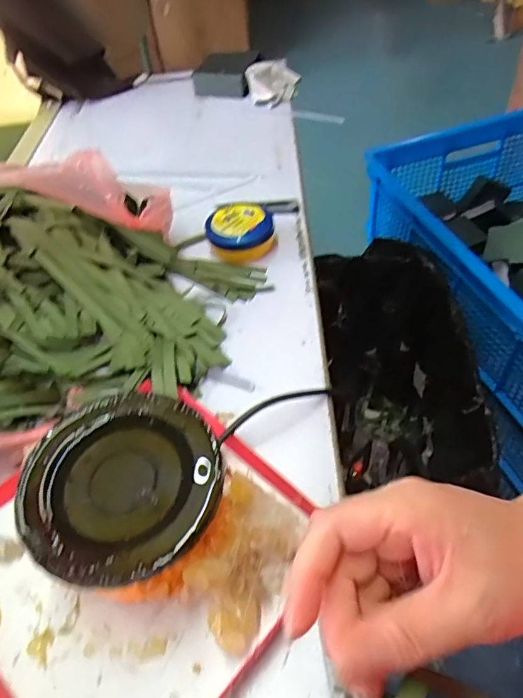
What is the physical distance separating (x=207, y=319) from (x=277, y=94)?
0.506 metres

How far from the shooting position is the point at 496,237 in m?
1.076

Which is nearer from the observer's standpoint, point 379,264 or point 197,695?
point 197,695

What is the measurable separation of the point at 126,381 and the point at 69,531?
177 mm

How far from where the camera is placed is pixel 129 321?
1.530 feet

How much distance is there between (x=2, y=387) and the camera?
40.4 cm

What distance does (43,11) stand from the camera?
30.71 inches

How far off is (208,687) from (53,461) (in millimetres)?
155

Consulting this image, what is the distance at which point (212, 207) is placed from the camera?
60.5 cm

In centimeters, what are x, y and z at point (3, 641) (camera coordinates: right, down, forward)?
(-15.4, 17.5, 29.7)

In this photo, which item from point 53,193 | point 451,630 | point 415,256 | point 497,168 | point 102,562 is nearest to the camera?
point 451,630

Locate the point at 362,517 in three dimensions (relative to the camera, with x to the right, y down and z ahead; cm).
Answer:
(4.2, 7.1, 20.9)

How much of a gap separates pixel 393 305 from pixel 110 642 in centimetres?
82.6

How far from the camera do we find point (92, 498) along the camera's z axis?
283 millimetres

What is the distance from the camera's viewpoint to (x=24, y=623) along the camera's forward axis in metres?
0.304

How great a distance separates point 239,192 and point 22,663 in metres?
0.509

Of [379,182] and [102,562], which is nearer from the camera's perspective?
[102,562]

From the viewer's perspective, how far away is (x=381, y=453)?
3.385 feet

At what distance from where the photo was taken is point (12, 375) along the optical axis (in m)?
0.433

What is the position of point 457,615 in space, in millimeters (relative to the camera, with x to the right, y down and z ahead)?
(76, 103, 192)

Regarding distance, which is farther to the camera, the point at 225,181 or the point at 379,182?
the point at 379,182

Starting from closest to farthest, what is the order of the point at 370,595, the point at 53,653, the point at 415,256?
the point at 370,595 → the point at 53,653 → the point at 415,256

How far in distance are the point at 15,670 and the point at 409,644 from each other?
0.233 m
